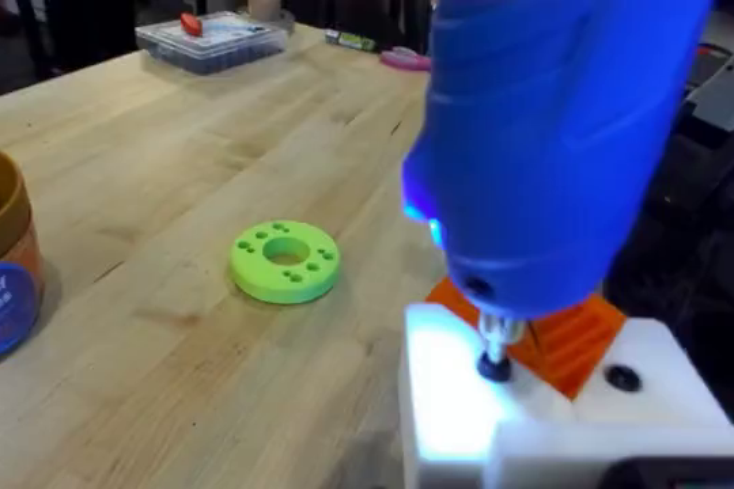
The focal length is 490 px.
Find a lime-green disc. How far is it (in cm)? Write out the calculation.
Location: (286, 251)
Edges: (230, 262), (339, 262)
Apparent span = 339 - 230 = 109 px
Real span: about 8.5 cm
Depth = focal length * real span / apparent span = 490 * 8.5 / 109 = 38.2 cm
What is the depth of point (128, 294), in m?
0.369
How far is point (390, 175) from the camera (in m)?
0.571
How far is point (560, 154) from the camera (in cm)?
8.2
